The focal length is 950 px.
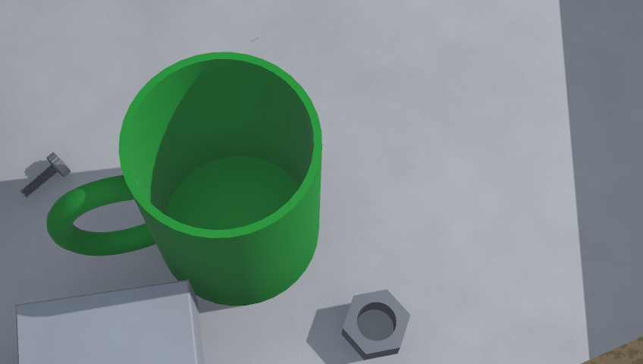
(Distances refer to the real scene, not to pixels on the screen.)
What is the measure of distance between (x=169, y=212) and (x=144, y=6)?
11.2 centimetres

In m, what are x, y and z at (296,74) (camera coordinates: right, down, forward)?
(-0.012, -0.052, 0.459)

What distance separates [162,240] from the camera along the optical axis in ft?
1.174

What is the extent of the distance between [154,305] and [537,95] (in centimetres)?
20.9

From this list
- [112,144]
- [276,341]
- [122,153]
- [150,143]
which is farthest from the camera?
[112,144]

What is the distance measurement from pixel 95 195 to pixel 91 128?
0.110 metres

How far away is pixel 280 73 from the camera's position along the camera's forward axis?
1.148ft

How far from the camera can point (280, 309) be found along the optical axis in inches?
16.44

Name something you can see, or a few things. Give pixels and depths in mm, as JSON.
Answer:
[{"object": "nut", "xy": [383, 305], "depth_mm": 408}]

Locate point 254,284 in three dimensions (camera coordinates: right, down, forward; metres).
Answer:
(-0.028, 0.042, 0.389)

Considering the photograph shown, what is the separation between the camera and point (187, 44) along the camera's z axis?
1.524ft

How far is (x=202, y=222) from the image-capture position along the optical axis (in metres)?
0.427

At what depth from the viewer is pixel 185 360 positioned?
0.372 m

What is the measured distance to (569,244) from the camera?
43.0 cm

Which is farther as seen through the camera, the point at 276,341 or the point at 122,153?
the point at 276,341

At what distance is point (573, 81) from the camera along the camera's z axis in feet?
1.510

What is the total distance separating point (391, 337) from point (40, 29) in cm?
22.9

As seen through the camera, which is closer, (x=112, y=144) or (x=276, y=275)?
(x=276, y=275)
